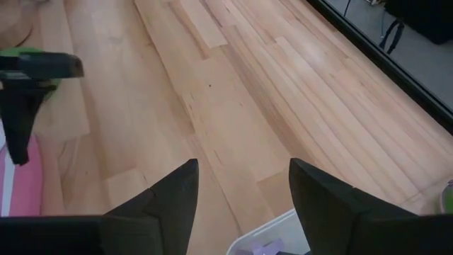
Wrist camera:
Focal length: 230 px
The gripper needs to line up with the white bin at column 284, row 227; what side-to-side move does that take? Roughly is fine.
right 5cm
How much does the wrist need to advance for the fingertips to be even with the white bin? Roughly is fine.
9cm
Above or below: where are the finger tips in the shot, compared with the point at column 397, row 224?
above
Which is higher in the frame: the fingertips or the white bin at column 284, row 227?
the fingertips
